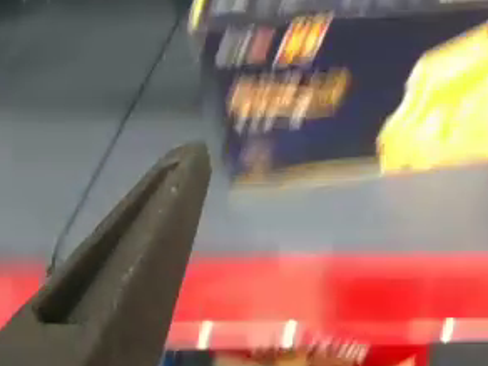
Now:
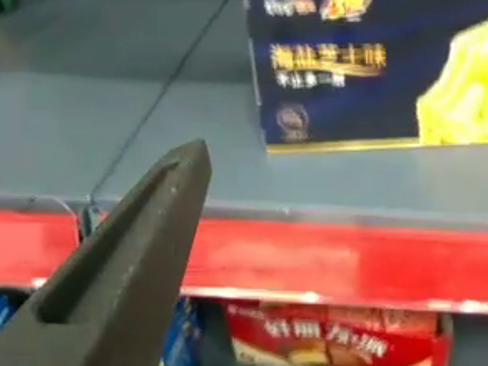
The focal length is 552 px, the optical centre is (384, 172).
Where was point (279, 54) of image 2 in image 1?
[239, 88]
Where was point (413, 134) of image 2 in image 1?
[380, 156]
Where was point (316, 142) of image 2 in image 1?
[280, 175]
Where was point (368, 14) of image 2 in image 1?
[326, 41]
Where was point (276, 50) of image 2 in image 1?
[235, 85]
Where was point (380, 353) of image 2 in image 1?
[360, 358]
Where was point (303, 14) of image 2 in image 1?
[260, 49]
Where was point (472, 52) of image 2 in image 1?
[433, 76]
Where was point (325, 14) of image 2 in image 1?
[282, 45]
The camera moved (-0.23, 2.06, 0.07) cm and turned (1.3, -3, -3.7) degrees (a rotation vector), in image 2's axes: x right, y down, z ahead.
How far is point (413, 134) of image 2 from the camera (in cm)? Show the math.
Same point in image 1: (380, 156)
Lens distortion: small
With the camera's turn undone = (380, 156) rotated by (-1.3, 3, 3.7) degrees = (410, 169)
Shift in y = 169 - 134 = 35 px
Pixels from centre = 169 - 172 = -3 px
Depth = (focal length * move down - pixels from centre * move ahead) / shift = (552 * 2.06 - (-3) * 0.07) / 35 = (1137.12 - (-0.21)) / 35 = 1137.33 / 35 = 32.5 cm
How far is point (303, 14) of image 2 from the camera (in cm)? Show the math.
Same point in image 1: (260, 49)
Lens distortion: small
With the camera's turn undone = (260, 49) rotated by (-1.3, 3, 3.7) degrees = (298, 57)
Shift in y = 57 - 14 = 43 px
Pixels from centre = 57 - 172 = -115 px
Depth = (focal length * move down - pixels from centre * move ahead) / shift = (552 * 2.06 - (-115) * 0.07) / 43 = (1137.12 - (-8.05)) / 43 = 1145.17 / 43 = 26.6 cm
